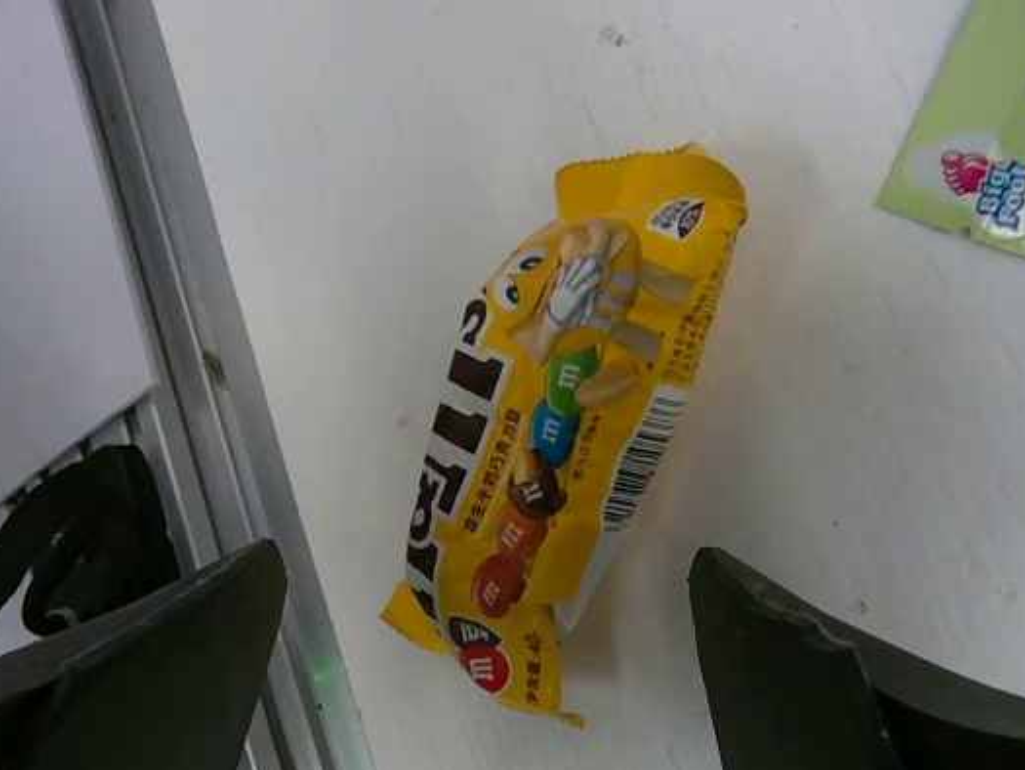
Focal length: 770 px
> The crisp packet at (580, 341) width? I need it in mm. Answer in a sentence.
Side to side, the width of the crisp packet at (580, 341) is about 46 mm.
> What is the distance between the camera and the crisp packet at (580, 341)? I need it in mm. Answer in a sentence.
The depth of the crisp packet at (580, 341) is 136 mm.
